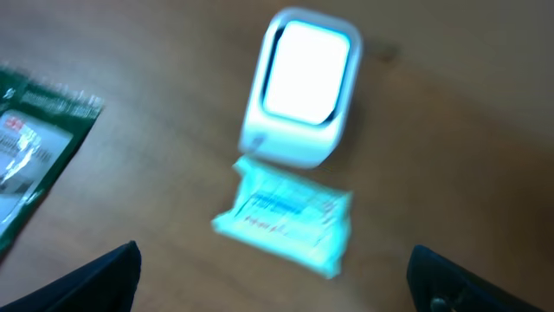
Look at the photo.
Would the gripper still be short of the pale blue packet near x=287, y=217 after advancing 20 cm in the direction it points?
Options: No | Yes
No
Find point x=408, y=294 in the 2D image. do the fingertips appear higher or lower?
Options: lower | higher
higher
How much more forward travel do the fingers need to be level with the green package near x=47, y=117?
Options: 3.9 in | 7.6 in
7.6 in
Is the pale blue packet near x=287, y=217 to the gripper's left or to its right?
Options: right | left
right
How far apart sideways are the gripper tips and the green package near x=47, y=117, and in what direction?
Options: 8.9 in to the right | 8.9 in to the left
8.9 in to the left
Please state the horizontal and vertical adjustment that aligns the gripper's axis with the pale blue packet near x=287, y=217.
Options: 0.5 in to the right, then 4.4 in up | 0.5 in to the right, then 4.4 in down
0.5 in to the right, then 4.4 in down
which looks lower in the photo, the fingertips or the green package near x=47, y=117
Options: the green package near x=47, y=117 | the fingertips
the fingertips
